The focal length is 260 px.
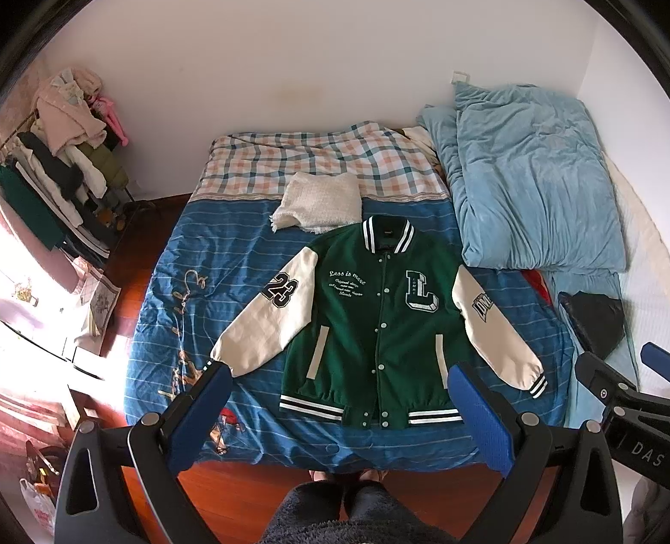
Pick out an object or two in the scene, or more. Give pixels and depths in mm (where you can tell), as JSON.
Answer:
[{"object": "folded white knit", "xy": [319, 202], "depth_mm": 955}, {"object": "loaded clothes rack", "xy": [54, 183]}, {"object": "black garment", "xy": [593, 320]}, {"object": "light blue duvet", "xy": [533, 179], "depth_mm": 778}, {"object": "blue bedspread", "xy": [186, 303], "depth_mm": 794}, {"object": "green varsity jacket", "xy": [379, 320], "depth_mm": 763}]

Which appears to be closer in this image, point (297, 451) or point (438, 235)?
point (297, 451)

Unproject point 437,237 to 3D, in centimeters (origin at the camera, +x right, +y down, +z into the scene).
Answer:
(38.1, -13.3, 92.1)

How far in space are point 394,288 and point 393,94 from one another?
101.0 centimetres

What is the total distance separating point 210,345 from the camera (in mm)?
731

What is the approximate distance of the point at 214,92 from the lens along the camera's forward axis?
1.035m

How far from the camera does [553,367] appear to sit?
62.7cm

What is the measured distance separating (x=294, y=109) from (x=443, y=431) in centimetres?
152.4

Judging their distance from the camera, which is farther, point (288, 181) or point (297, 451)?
point (288, 181)

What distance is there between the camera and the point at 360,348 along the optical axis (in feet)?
2.332

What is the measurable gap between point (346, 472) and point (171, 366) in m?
0.623

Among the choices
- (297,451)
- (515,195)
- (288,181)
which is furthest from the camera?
(288,181)

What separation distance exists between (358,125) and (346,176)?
1.496 ft

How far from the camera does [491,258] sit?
785 millimetres

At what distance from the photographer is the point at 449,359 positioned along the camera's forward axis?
2.238 ft

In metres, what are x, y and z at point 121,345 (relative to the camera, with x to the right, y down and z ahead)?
(-1.308, 0.426, 1.153)

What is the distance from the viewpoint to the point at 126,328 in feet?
3.964

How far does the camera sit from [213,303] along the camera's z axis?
811 millimetres
